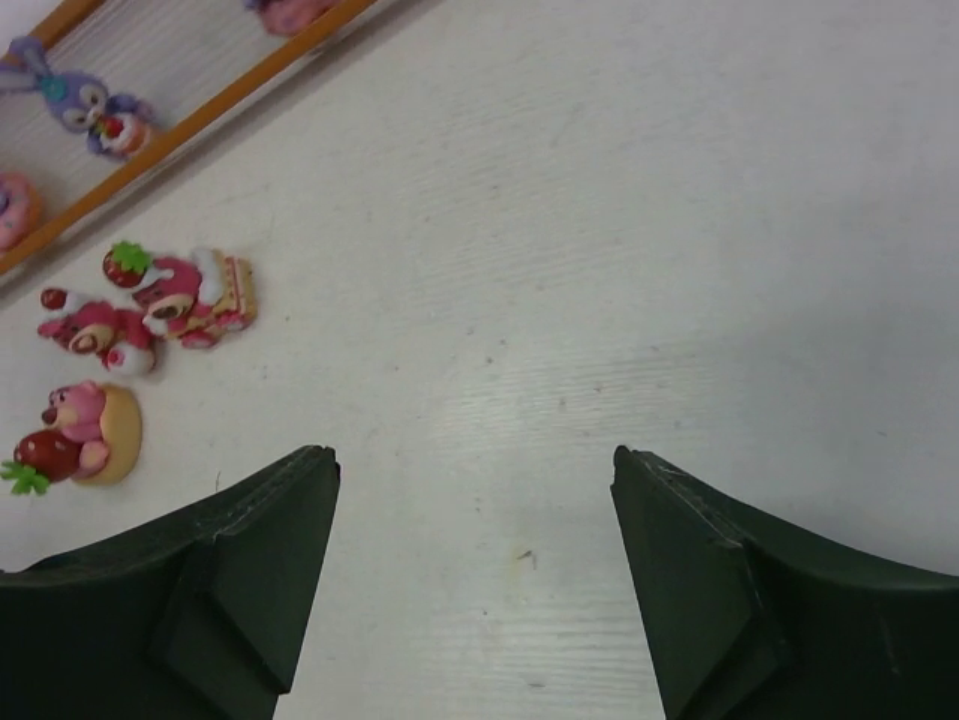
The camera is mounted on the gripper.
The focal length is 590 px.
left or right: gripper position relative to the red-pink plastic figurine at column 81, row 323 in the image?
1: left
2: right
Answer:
2
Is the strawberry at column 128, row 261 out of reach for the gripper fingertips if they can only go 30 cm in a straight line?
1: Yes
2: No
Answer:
2
